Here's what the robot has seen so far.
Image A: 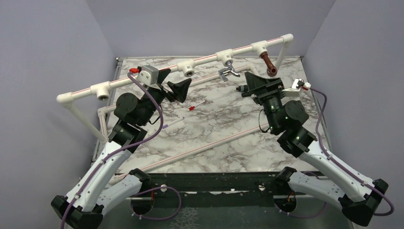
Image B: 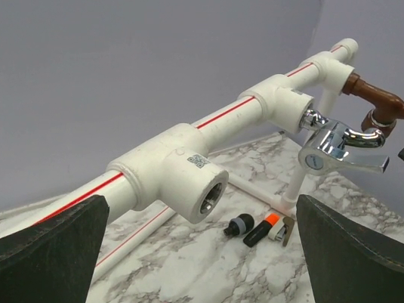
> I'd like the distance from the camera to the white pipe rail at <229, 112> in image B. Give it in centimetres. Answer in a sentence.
The white pipe rail at <229, 112> in image B has a depth from the camera of 26.1 cm.
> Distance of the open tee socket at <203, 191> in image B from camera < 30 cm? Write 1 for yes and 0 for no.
1
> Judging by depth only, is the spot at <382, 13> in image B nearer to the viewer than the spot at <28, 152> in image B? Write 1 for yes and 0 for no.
0
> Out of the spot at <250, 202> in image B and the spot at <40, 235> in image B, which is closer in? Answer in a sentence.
In the comparison between the spot at <250, 202> in image B and the spot at <40, 235> in image B, the closer to the camera is the spot at <40, 235> in image B.
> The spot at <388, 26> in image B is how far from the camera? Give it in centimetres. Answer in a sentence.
The distance between the camera and the spot at <388, 26> in image B comes out to 72.7 cm.
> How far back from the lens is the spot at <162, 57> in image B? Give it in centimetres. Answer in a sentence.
The distance between the lens and the spot at <162, 57> in image B is 66.4 cm.
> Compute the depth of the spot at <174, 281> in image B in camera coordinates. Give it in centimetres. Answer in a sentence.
The spot at <174, 281> in image B lies at roughly 56.4 cm from the camera.
